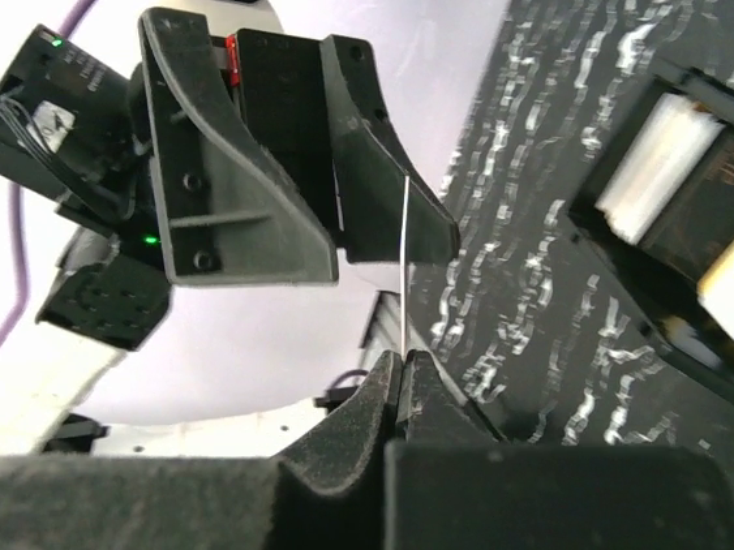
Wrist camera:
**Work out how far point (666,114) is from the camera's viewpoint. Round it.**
From the viewpoint of this photo, point (666,114) is 33 centimeters away.

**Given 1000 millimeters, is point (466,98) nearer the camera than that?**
Yes.

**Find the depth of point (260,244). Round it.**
Point (260,244) is at a depth of 20 centimeters.

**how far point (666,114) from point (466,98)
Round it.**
The distance of point (666,114) from point (466,98) is about 43 centimeters.

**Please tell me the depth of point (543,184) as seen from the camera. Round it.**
Measured from the camera, point (543,184) is 54 centimeters away.

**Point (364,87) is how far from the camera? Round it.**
The depth of point (364,87) is 24 centimeters.

